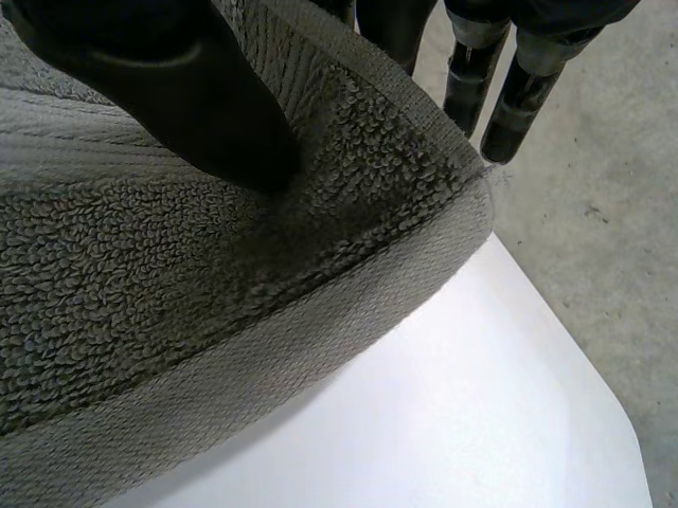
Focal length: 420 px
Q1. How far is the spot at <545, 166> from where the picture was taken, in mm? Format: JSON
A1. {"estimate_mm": 503}

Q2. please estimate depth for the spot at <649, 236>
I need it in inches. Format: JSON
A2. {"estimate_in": 18.2}

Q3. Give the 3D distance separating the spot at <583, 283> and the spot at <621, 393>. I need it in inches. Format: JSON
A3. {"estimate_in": 5.6}

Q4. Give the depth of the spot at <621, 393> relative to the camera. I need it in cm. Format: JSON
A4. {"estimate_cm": 50.6}

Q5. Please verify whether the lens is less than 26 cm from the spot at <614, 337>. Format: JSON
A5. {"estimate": false}

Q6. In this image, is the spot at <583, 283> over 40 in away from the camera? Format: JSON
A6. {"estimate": false}

